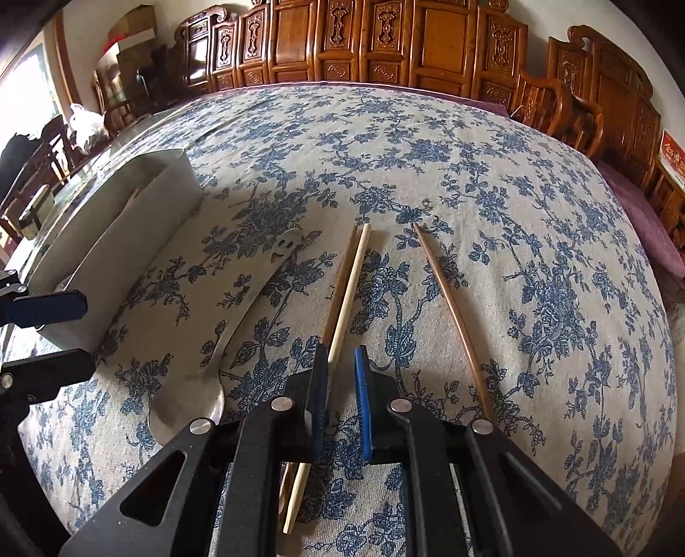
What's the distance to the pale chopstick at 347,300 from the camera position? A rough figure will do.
Approx. 15 centimeters.
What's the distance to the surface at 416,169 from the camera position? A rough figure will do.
Approx. 23 centimeters.
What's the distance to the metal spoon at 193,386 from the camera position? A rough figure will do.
Approx. 13 centimeters.
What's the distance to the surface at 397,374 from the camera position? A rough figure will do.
Approx. 13 centimeters.
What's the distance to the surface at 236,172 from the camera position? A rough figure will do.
Approx. 25 centimeters.
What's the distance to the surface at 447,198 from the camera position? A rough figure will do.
Approx. 21 centimeters.
